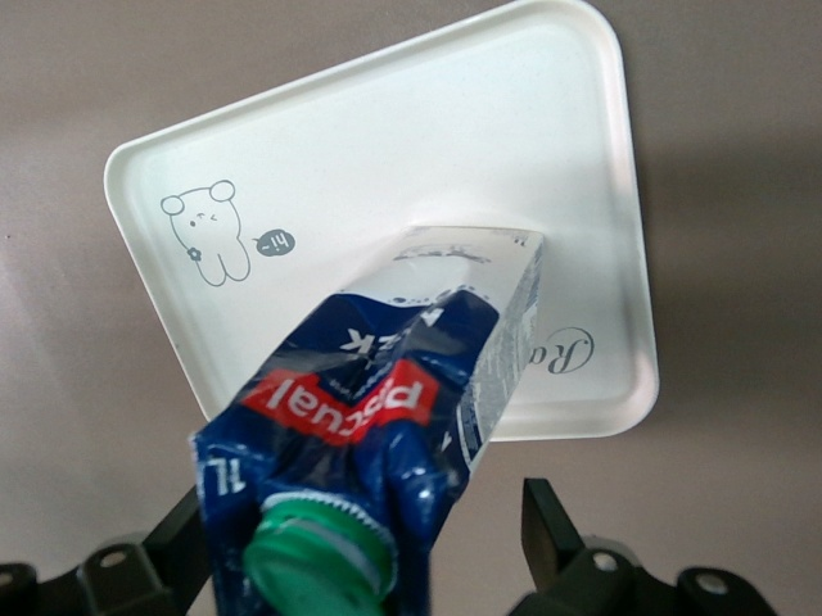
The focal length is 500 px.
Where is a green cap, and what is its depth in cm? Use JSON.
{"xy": [315, 558], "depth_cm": 9.5}
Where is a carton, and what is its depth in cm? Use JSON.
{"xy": [424, 359], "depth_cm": 12.3}
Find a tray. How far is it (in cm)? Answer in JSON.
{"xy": [385, 167], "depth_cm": 26.5}
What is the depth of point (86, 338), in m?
0.397
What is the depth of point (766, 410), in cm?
25.4
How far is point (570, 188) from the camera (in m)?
0.241
